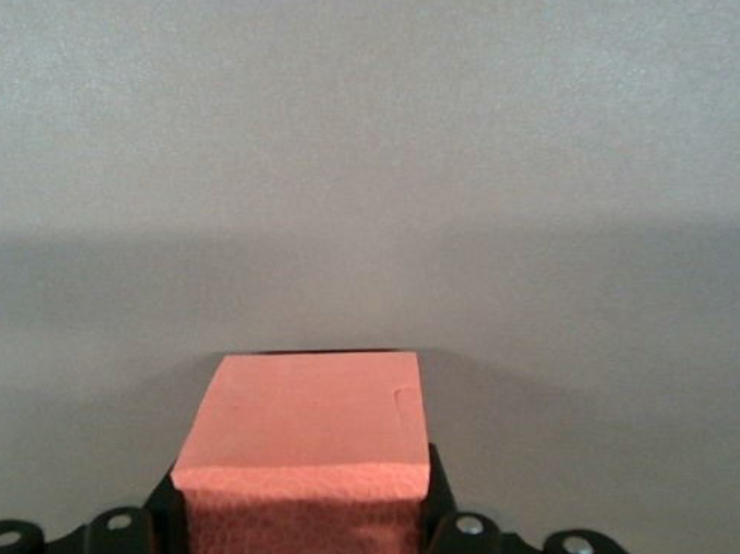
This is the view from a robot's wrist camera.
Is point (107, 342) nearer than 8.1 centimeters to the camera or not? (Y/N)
N
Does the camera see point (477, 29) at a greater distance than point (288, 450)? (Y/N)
Y
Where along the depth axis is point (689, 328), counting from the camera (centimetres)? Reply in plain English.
Estimated at 18.9 centimeters.
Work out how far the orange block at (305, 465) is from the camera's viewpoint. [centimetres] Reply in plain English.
12.8 centimeters.
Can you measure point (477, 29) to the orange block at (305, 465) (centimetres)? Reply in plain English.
About 13.1 centimeters.
